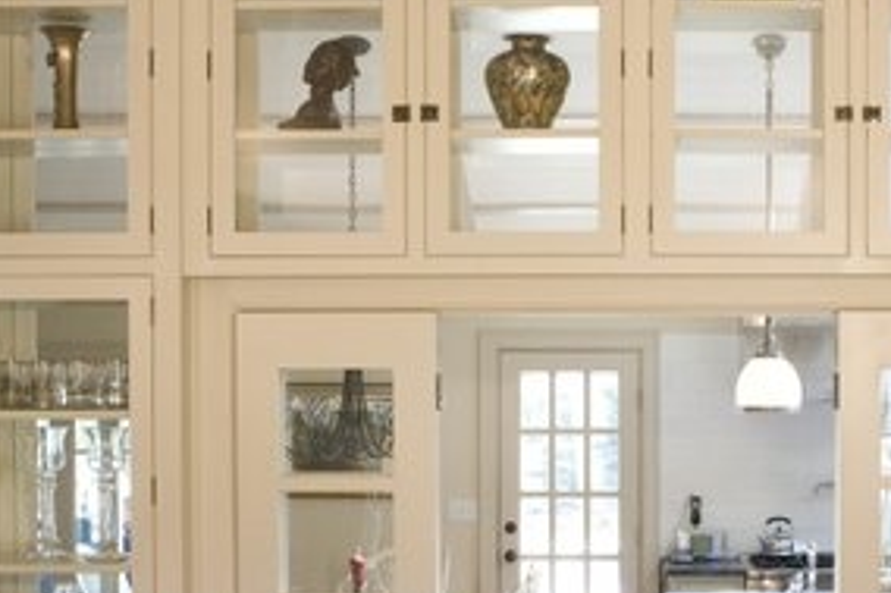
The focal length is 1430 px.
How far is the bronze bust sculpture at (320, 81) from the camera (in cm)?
363.7
